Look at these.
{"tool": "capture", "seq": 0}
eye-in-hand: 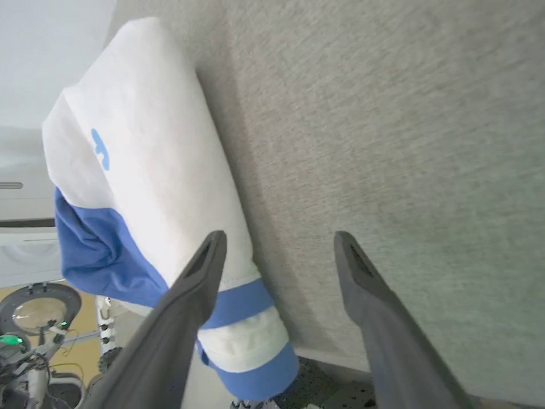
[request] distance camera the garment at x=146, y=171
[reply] 15.3 centimeters or so.
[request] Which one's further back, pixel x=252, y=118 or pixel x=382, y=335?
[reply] Pixel x=252, y=118 sits farther back.
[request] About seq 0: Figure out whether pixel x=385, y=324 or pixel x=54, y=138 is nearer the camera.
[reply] Pixel x=385, y=324 is the nearer one.
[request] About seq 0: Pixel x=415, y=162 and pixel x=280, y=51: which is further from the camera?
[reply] The farther one is pixel x=280, y=51.
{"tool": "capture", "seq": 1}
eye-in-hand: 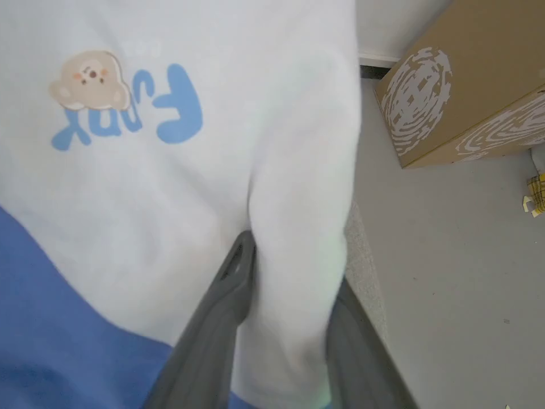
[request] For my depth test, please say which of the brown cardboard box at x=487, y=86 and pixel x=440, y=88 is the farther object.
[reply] pixel x=440, y=88
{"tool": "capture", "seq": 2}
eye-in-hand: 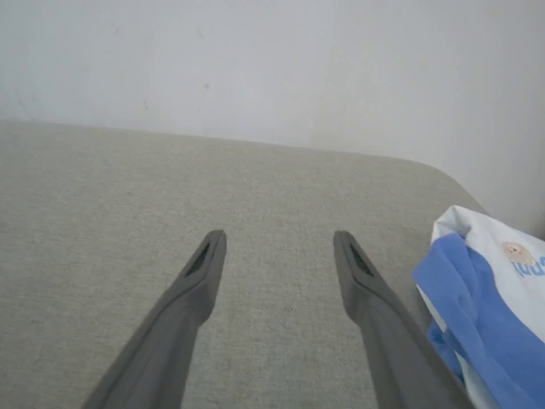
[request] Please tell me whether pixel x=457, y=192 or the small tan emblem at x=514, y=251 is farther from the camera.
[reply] The farther one is pixel x=457, y=192.
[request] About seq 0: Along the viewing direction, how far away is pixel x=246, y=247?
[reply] 16.0 centimeters, roughly.
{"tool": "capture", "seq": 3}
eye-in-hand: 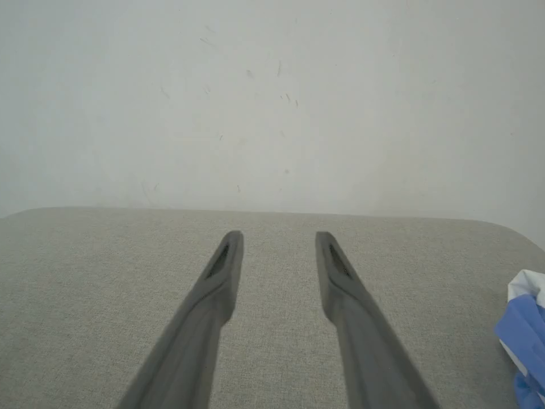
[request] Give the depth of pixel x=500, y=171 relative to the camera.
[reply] The camera is 57.5 centimeters from pixel x=500, y=171.
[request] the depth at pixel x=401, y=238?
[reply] 42.5 centimeters, roughly.
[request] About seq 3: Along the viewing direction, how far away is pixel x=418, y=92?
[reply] I'd estimate 53.4 centimeters.
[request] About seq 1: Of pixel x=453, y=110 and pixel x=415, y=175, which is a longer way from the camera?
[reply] Pixel x=415, y=175 is deeper.
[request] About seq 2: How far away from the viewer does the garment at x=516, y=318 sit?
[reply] Roughly 15.0 centimeters.
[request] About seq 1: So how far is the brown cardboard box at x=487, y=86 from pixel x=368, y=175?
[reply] Roughly 25.8 centimeters.
